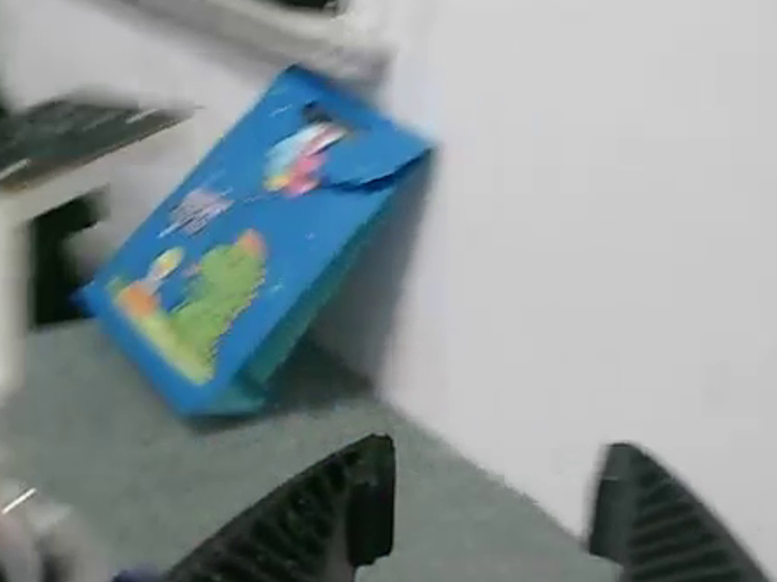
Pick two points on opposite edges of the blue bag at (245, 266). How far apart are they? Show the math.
True size ≈ 29.3 cm
Endpoints: (147, 375), (382, 116)
Size in the image = sqrt((382 - 147)^2 + (375 - 116)^2) = 350 px
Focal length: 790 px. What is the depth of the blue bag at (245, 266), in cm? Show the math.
Depth = focal length * true size / size in the image = 790 * 29.3 / 350 = 66.1 cm
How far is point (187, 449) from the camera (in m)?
0.56
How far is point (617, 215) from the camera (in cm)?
53.6
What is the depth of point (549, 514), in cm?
57.4
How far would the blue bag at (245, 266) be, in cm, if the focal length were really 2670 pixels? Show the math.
Depth = focal length * true size / size in the image = 2670 * 29.3 / 350 = 223.5 cm
